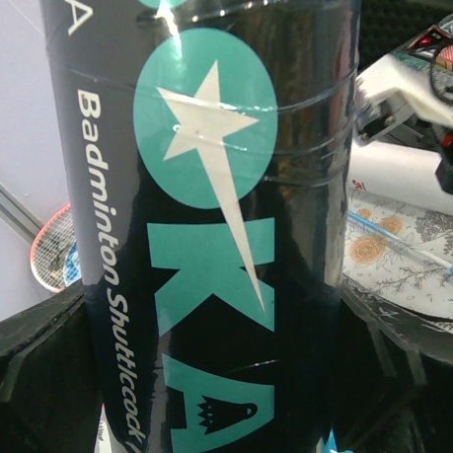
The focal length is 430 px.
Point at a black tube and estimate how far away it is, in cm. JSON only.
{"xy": [207, 65], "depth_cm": 6.5}
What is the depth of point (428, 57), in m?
0.595
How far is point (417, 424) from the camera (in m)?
0.066
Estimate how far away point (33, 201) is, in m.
0.771
